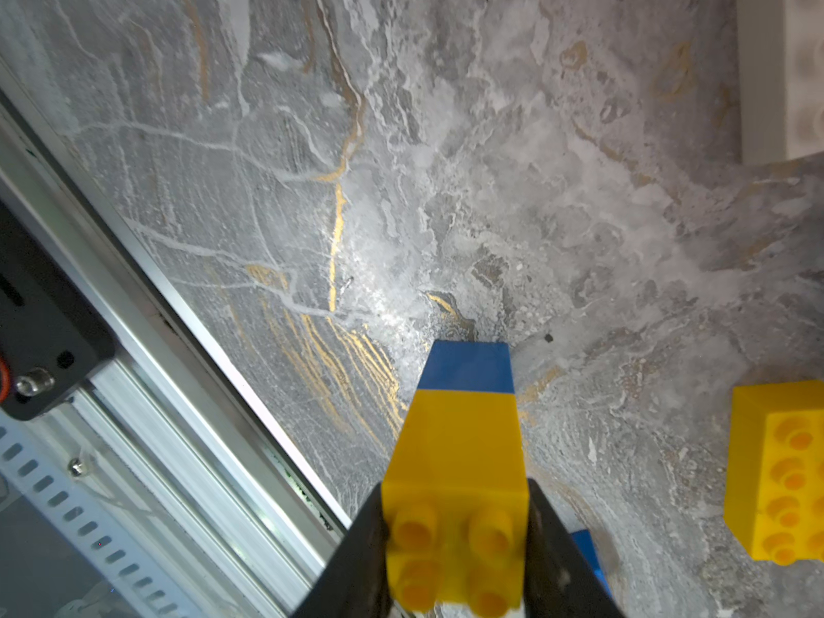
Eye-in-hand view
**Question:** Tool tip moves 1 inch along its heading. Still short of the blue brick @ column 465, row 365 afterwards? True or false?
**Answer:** True

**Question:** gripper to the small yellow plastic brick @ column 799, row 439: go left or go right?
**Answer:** The small yellow plastic brick @ column 799, row 439 lies to the gripper's right.

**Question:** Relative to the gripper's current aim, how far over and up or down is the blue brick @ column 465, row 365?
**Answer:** Getting the TCP in line with the blue brick @ column 465, row 365 takes 0.1 inches to the right and 0.5 inches up.

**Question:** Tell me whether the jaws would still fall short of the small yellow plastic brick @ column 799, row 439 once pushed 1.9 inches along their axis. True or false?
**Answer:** False

